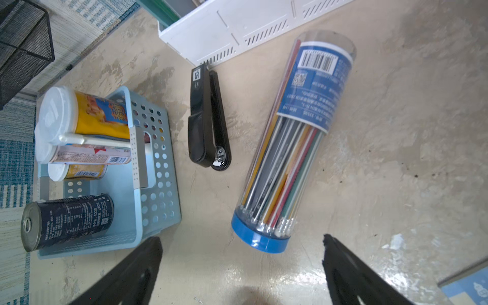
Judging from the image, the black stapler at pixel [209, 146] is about 15 centimeters long.
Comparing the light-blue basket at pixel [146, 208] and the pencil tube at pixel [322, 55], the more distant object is the light-blue basket.
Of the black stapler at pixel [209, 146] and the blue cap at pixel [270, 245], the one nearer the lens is the blue cap.
